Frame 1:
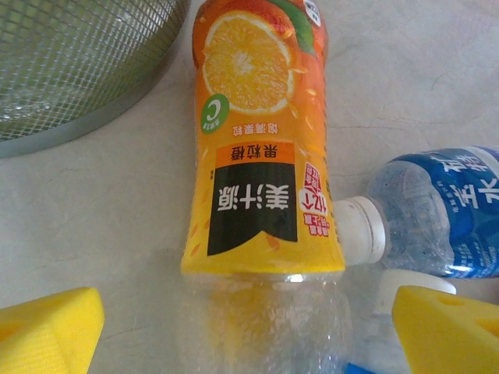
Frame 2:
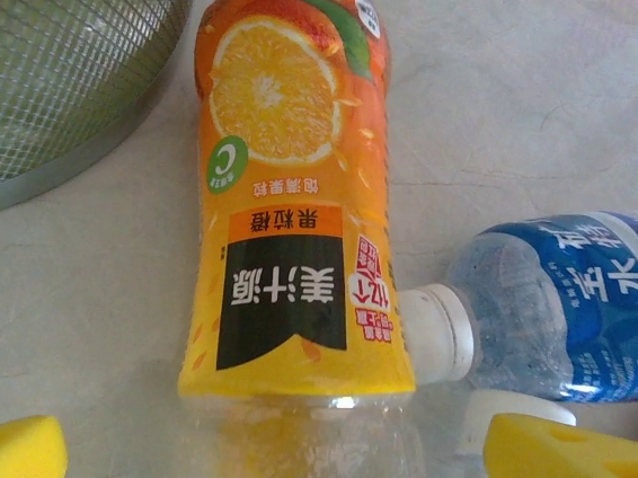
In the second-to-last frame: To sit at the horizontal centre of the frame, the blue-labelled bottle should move left.
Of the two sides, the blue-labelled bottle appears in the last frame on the right.
